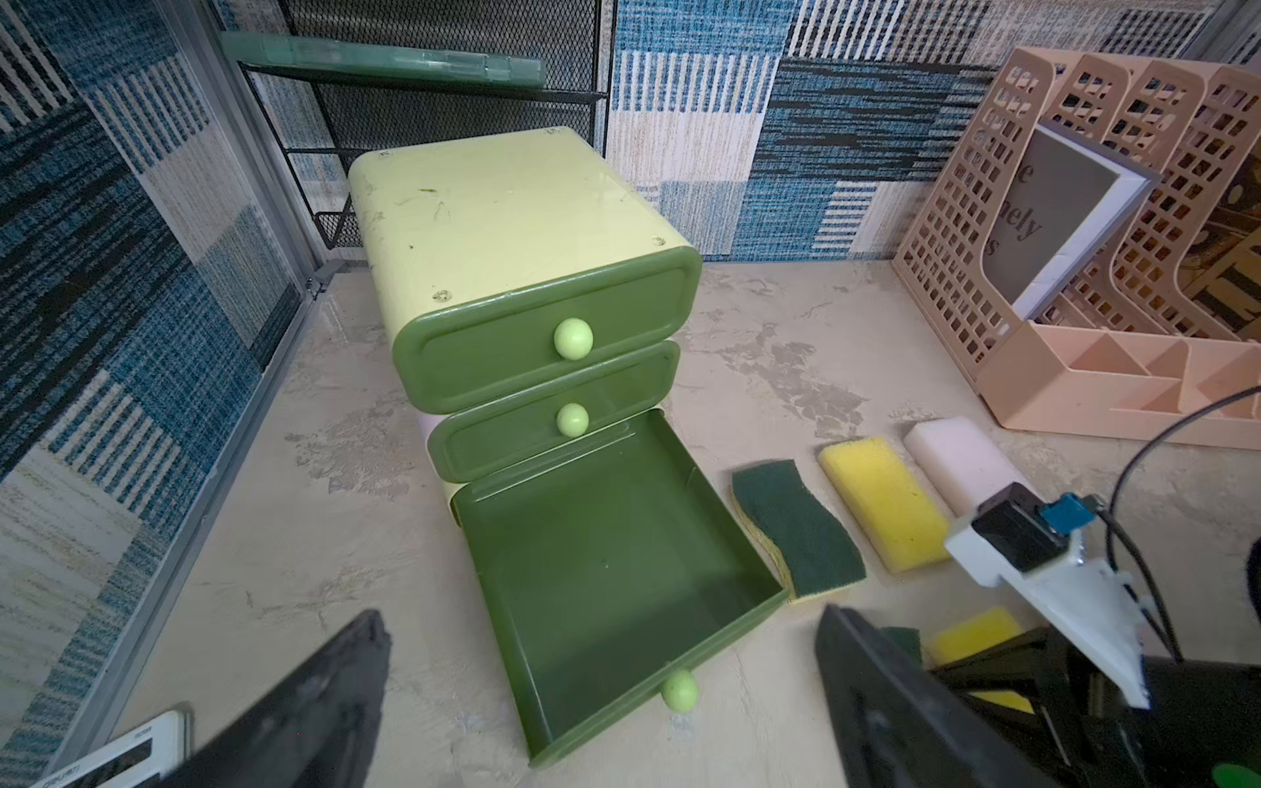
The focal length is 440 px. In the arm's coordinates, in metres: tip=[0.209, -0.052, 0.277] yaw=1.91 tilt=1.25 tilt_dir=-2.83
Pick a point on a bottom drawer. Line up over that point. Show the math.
Bottom drawer: pixel (624, 576)
Where the gripper would land: (582, 779)
Gap right in the picture ~ 0.028 m
Gap up in the picture ~ 0.119 m
Picture right, in the arm's axes = (cos(yaw), sin(yaw)) = (cos(1.91), sin(1.91)) = (-0.333, 0.943)
Picture up, in the arm's axes = (-sin(yaw), cos(yaw)) = (-0.943, -0.333)
Move = gap right * picture right + gap up * picture up = 0.028 * (-0.333, 0.943) + 0.119 * (-0.943, -0.333) = (-0.122, -0.013) m
Target = tip + move = (0.209, -0.052) + (-0.122, -0.013) = (0.087, -0.065) m
Distance to move = sqrt((-0.122)**2 + (-0.013)**2) = 0.123 m
Lined up before moving (within 0.02 m)? 0.123 >= 0.02, so no
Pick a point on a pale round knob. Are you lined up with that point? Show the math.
Pale round knob: pixel (571, 337)
Where the gripper would land: (582, 779)
Gap right in the picture ~ -0.018 m
Gap up in the picture ~ 0.179 m
Picture right, in the arm's axes = (cos(yaw), sin(yaw)) = (cos(1.91), sin(1.91)) = (-0.333, 0.943)
Picture up, in the arm's axes = (-sin(yaw), cos(yaw)) = (-0.943, -0.333)
Move = gap right * picture right + gap up * picture up = -0.018 * (-0.333, 0.943) + 0.179 * (-0.943, -0.333) = (-0.163, -0.077) m
Target = tip + move = (0.209, -0.052) + (-0.163, -0.077) = (0.046, -0.129) m
Distance to move = sqrt((-0.163)**2 + (-0.077)**2) = 0.180 m
Lined up (within 0.02 m)? 0.180 >= 0.02, so no
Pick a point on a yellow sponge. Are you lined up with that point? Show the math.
Yellow sponge: pixel (904, 523)
Where the gripper would land: (582, 779)
Gap right in the picture ~ 0.276 m
Gap up in the picture ~ 0.159 m
Picture right, in the arm's axes = (cos(yaw), sin(yaw)) = (cos(1.91), sin(1.91)) = (-0.333, 0.943)
Picture up, in the arm's axes = (-sin(yaw), cos(yaw)) = (-0.943, -0.333)
Move = gap right * picture right + gap up * picture up = 0.276 * (-0.333, 0.943) + 0.159 * (-0.943, -0.333) = (-0.242, 0.207) m
Target = tip + move = (0.209, -0.052) + (-0.242, 0.207) = (-0.033, 0.155) m
Distance to move = sqrt((-0.242)**2 + 0.207**2) = 0.318 m
Lined up (within 0.02 m)? 0.318 >= 0.02, so no
